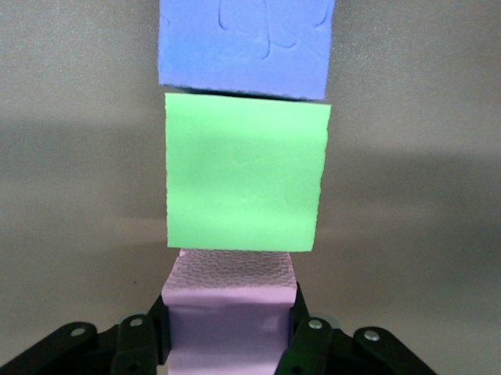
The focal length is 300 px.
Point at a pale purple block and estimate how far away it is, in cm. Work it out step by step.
Location: (231, 312)
Opposite edges: (169, 312), (292, 312)
Span in the image = 292 - 169 = 123 px
Real span ≈ 5.0 cm
Distance from the camera = focal length * real span / span in the image = 300 * 5.0 / 123 = 12.2 cm
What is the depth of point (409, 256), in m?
0.191
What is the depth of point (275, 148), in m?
0.103
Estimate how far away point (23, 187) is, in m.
0.166
